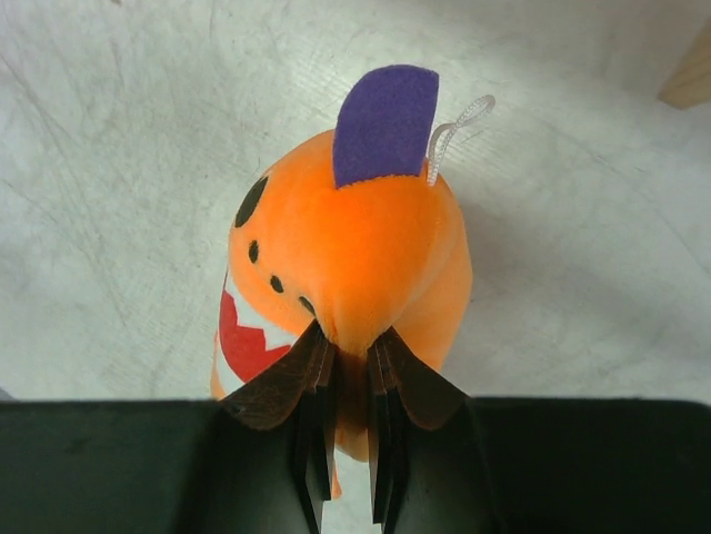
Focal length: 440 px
the spot at (402,17) or the spot at (361,278) farther away = The spot at (402,17).
the spot at (600,392) or the spot at (340,167) farther away = The spot at (600,392).
the spot at (467,88) or the spot at (297,240) farther away = The spot at (467,88).
est. distance the spot at (340,167) to the spot at (497,491) = 102 mm.
the spot at (497,491) camera range = 29 mm.
